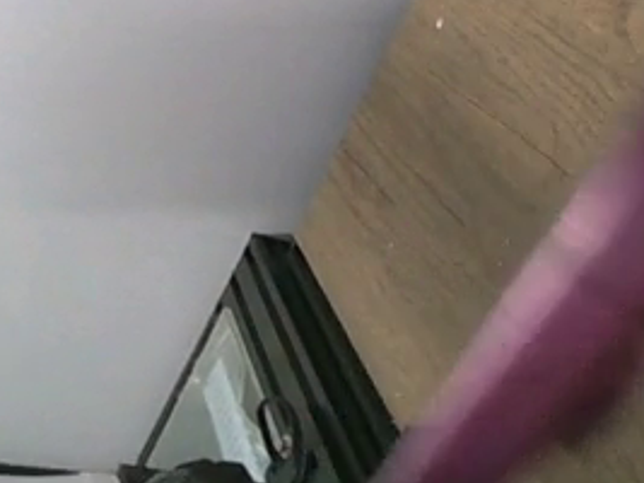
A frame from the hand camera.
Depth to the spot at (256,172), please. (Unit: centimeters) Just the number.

78.8

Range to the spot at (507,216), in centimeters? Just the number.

52.2

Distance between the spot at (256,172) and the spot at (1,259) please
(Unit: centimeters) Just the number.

20.9

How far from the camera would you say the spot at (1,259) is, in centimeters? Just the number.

76.4

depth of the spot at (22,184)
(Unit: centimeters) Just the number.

73.5

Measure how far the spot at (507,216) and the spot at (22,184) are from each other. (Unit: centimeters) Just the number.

39.3

